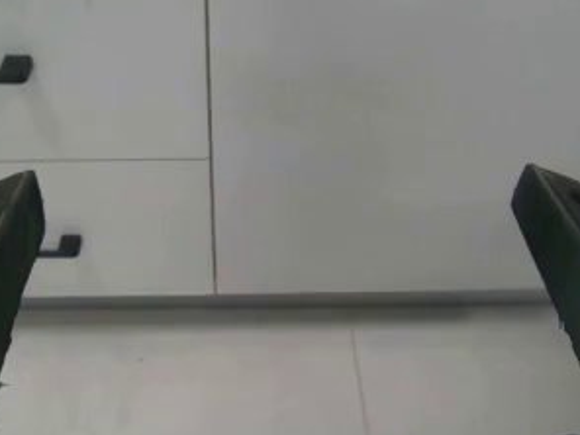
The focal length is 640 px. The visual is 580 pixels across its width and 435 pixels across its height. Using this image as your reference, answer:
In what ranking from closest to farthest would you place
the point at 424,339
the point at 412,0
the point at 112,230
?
1. the point at 412,0
2. the point at 112,230
3. the point at 424,339

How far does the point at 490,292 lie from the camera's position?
0.856 metres

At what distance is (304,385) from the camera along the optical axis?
782 mm

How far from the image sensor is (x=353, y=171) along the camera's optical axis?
1.942 feet

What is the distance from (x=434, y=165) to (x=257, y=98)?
183 millimetres

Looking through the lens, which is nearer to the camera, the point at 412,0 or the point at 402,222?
the point at 412,0

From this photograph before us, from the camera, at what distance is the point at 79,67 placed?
473 millimetres

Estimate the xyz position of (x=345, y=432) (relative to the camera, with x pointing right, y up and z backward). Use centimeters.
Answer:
(6.2, -25.2, -75.2)

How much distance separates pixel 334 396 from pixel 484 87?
16.54 inches

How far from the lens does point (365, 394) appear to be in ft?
2.563

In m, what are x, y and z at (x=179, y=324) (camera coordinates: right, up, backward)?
(-0.147, -0.138, -0.813)

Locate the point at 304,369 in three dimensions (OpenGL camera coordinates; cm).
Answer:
(1.5, -18.9, -79.4)

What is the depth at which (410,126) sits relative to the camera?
556 mm

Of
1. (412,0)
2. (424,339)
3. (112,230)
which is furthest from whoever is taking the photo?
(424,339)

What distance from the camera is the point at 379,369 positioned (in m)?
0.805

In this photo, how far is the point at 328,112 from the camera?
1.753ft

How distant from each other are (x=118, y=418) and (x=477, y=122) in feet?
1.677

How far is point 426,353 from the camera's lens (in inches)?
32.46

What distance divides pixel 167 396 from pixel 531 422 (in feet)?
1.431

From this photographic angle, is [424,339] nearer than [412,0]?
No

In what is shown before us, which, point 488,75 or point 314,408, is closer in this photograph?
point 488,75

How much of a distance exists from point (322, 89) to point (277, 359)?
1.317 feet

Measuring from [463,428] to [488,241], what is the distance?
234 mm
